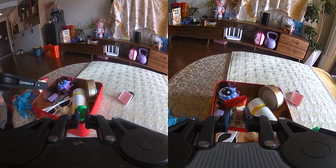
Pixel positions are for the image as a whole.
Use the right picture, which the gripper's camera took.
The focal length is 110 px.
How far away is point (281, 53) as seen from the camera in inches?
66.56

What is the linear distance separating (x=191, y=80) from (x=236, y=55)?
26.0 centimetres

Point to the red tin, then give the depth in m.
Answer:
(221,83), 0.291 m

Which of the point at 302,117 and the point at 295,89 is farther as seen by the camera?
the point at 295,89

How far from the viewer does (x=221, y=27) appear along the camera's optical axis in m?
1.53

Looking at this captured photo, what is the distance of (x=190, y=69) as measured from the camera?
1.318 ft

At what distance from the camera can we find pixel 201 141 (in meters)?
0.06

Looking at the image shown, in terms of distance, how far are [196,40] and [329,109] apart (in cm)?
216.6

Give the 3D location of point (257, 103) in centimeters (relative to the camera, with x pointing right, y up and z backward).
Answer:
(1.3, -4.8, -27.4)

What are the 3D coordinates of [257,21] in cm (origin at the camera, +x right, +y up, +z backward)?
(12.5, 102.3, -167.6)

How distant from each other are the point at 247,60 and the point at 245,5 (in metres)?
1.44

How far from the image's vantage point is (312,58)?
168.2 centimetres

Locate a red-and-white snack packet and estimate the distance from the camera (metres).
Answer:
[238,112], 0.139 metres

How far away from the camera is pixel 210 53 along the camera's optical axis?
5.002 feet

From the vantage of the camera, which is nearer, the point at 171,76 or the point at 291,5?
the point at 171,76

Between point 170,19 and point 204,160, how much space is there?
2.24 m

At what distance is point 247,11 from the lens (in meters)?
1.51

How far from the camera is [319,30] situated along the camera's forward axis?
1.49 metres

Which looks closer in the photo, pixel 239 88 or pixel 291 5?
pixel 239 88
